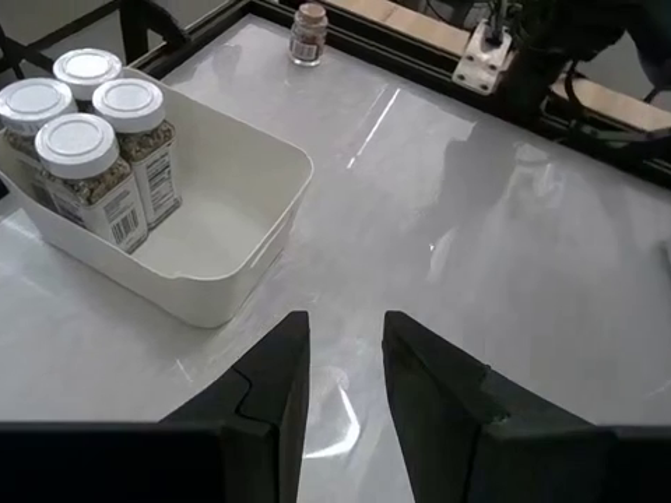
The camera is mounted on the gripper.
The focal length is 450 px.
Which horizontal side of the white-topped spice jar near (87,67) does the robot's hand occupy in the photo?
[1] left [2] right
[2] right

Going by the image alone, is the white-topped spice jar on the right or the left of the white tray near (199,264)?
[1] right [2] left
[2] left

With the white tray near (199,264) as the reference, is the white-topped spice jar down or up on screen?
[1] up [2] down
[1] up

